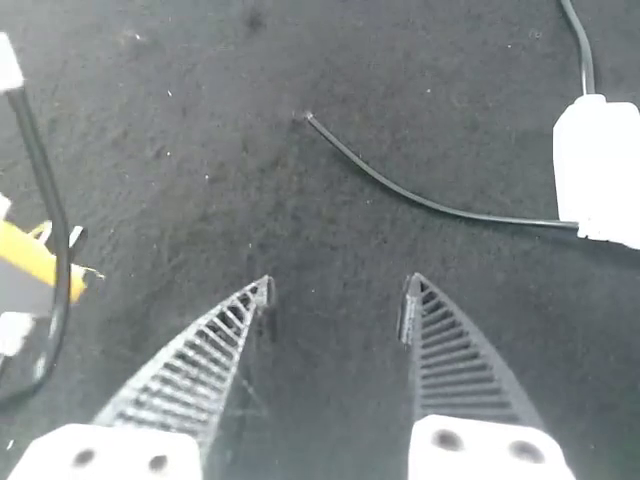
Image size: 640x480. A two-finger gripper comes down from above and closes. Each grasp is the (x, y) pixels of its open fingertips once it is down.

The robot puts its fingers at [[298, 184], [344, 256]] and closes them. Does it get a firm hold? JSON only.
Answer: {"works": false, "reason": "misses"}

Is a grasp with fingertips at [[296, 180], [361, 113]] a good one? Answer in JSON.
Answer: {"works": true}

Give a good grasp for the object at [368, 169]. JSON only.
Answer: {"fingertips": [[311, 199], [372, 111]]}

